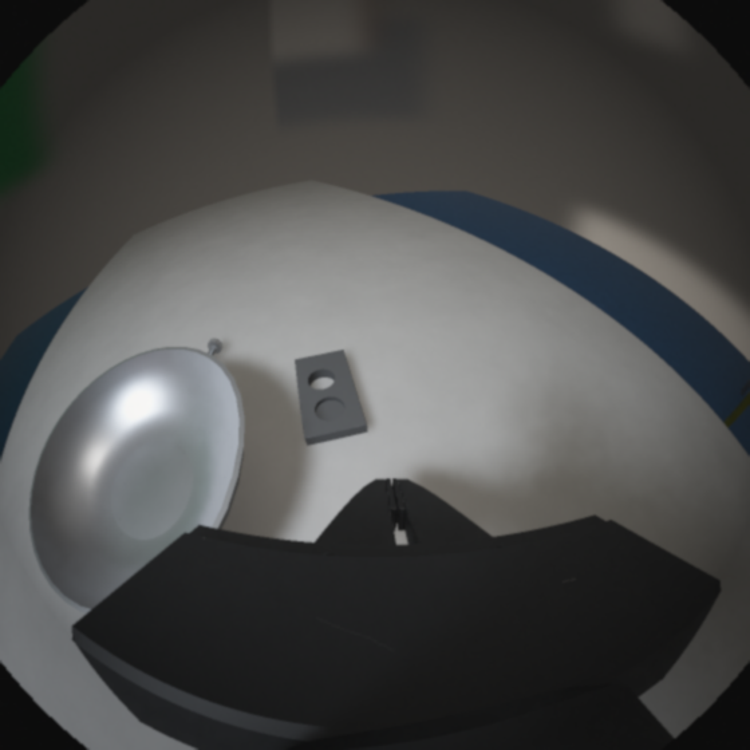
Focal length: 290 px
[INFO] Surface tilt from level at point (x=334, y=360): 0°
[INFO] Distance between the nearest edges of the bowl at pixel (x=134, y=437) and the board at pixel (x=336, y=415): 0.04 m
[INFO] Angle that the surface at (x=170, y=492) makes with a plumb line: 90°
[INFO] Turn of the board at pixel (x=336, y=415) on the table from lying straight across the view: 75°
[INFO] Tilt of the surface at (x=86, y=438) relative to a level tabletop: 46°
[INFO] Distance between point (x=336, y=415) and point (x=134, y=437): 0.16 m
